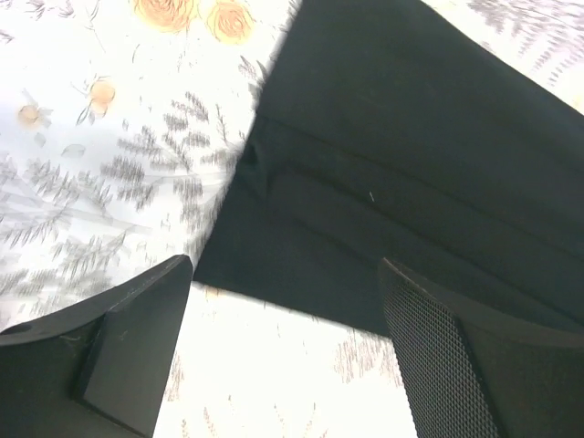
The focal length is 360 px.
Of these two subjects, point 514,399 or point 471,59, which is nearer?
point 514,399

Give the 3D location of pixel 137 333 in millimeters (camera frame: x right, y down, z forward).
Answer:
(-42, 31, 100)

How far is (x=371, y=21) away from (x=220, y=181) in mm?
149

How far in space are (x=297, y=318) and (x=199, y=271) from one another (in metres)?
0.083

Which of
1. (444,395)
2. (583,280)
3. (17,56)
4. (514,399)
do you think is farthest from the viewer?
(583,280)

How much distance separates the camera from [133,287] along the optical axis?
0.352 feet

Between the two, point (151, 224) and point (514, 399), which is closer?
point (514, 399)

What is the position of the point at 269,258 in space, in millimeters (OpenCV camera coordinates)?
(-11, 26, 255)

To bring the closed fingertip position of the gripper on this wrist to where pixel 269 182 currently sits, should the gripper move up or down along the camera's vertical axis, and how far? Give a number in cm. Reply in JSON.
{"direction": "up", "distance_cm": 4.5}

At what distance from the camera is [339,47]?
0.781 feet

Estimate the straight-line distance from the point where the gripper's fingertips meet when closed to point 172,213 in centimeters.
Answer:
11.2

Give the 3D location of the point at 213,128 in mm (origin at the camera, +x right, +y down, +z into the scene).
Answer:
(-45, -60, 229)

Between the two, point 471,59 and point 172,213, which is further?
point 471,59

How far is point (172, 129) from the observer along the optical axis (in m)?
0.223

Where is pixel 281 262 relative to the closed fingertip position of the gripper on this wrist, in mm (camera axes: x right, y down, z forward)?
(-1, 11, 108)

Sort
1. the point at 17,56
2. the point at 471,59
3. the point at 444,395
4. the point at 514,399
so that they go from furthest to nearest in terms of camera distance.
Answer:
the point at 471,59 → the point at 17,56 → the point at 444,395 → the point at 514,399

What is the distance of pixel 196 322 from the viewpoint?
0.252 meters

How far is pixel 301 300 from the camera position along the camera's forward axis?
10.57 inches

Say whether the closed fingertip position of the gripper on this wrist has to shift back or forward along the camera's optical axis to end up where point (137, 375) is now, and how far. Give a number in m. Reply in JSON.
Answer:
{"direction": "back", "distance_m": 0.049}

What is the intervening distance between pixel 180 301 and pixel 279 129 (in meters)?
0.141

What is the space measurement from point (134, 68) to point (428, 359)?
214mm

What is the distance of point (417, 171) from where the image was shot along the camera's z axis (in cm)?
27.0

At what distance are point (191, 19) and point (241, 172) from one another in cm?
9.6

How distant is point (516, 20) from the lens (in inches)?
10.57

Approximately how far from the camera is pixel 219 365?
0.864 ft

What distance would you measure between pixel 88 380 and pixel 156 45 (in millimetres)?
197

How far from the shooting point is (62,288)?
22.5cm
